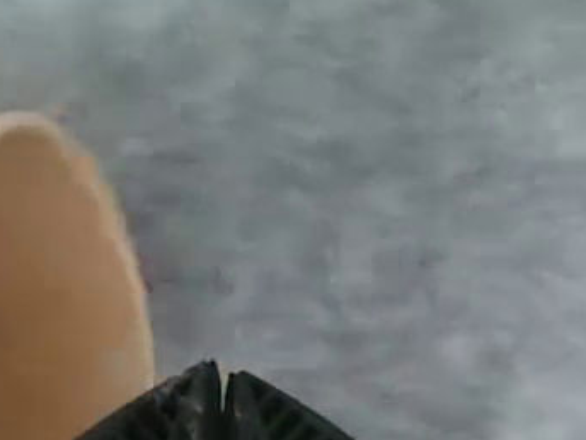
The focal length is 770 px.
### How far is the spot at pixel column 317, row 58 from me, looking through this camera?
Looks like 15.6 centimeters.

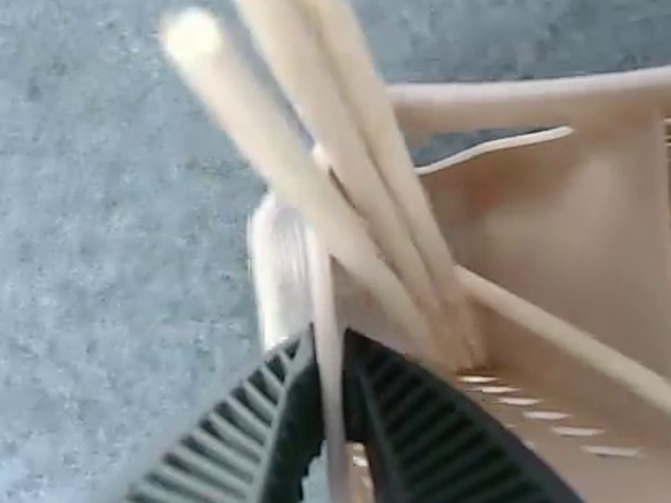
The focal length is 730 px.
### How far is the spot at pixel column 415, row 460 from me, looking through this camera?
Looks like 9.7 centimeters.

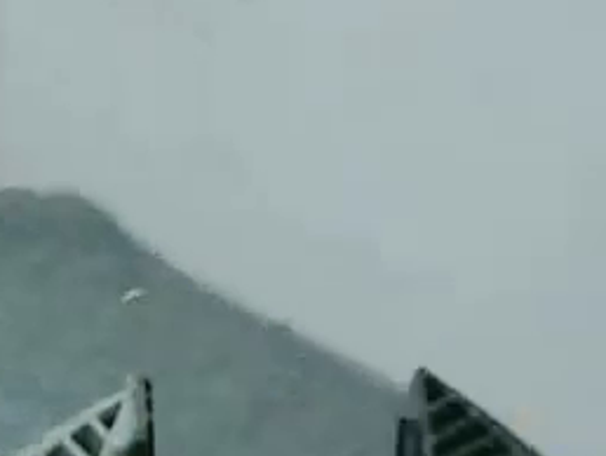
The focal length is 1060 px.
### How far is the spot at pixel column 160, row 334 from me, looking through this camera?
Looks like 58.1 centimeters.

